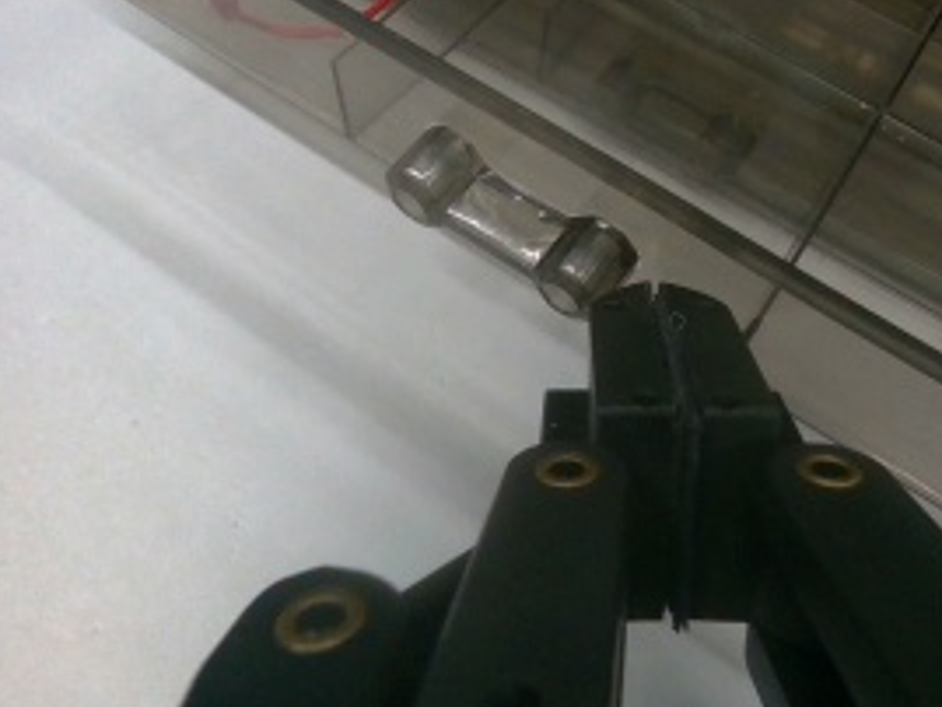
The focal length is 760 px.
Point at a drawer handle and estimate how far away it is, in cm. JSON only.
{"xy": [513, 218], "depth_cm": 9.2}
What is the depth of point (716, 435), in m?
0.073
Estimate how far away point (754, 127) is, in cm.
16.0
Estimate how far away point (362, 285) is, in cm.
15.3
